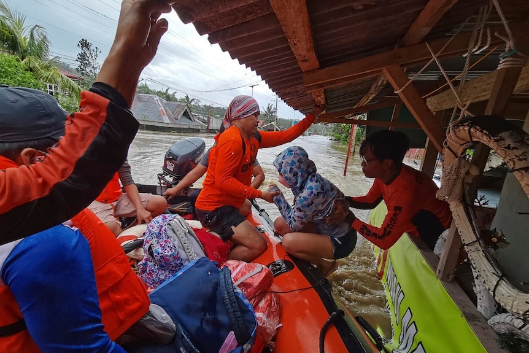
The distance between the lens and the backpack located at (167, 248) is 1.37 m.
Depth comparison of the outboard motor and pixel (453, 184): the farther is the outboard motor.
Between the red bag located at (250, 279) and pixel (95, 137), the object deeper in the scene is the red bag located at (250, 279).
